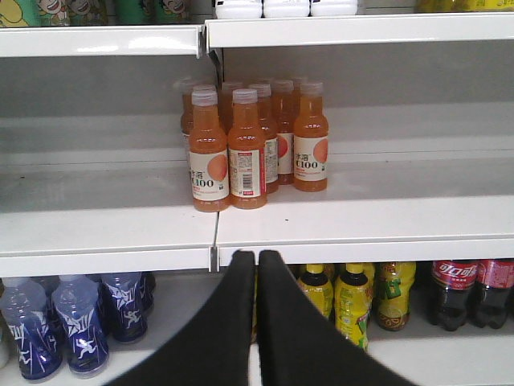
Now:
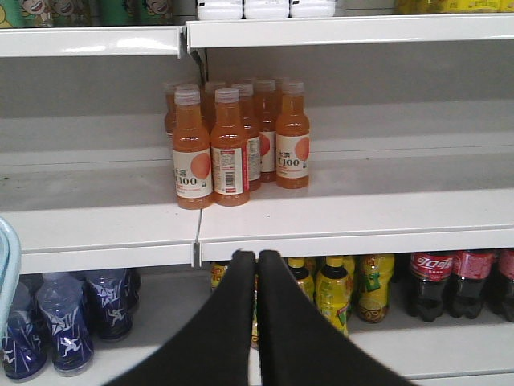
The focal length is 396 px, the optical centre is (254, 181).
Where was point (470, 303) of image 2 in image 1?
[494, 313]
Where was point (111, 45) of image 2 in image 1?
[128, 44]
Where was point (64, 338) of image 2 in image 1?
[80, 340]
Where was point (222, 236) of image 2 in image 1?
[238, 240]
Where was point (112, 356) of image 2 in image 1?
[127, 359]
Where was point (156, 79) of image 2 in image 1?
[173, 79]
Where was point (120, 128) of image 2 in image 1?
[137, 128]
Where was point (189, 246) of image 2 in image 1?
[207, 250]
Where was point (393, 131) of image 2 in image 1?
[415, 133]
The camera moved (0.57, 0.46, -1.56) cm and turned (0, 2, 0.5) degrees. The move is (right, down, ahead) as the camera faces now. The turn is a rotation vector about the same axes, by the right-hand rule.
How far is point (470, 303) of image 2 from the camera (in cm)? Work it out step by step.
Match in image 1: (494, 313)
Lens distortion: small
Without the rotation = (494, 313) rotated by (0, -2, -0.5) degrees = (477, 308)
Shift in x = 477 − 470 = 7 px, too small to triangulate
Depth ≈ 82.1 cm
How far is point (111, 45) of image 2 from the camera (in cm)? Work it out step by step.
Match in image 1: (128, 44)
Lens distortion: small
Without the rotation = (128, 44) rotated by (0, -2, -0.5) degrees = (111, 44)
Shift in y = 44 − 45 = -1 px, too small to triangulate
Depth ≈ 46.8 cm
